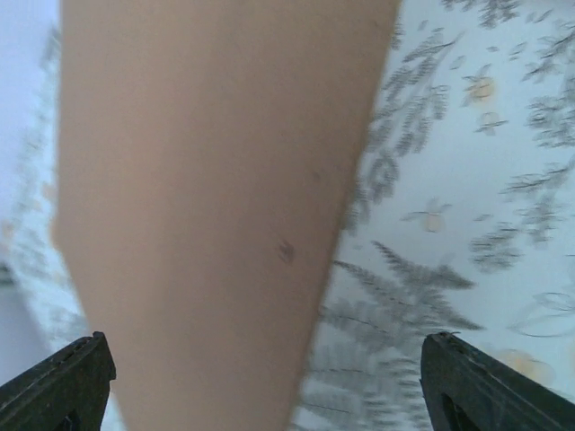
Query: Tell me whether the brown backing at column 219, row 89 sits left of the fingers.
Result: yes
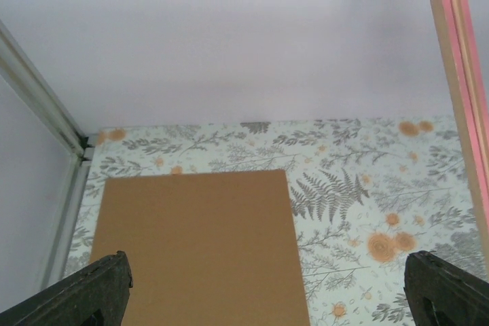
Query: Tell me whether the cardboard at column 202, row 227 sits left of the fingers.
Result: yes
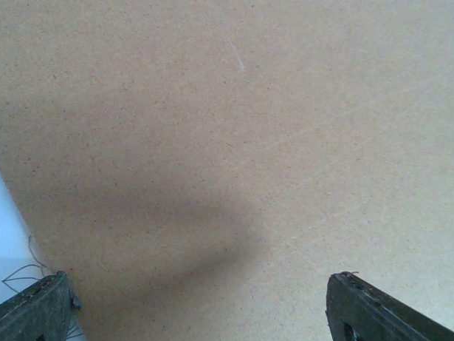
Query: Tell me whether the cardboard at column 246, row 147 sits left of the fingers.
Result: no
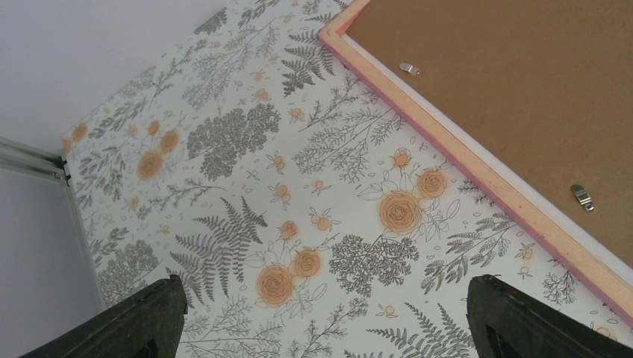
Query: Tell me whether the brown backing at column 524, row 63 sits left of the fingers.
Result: no
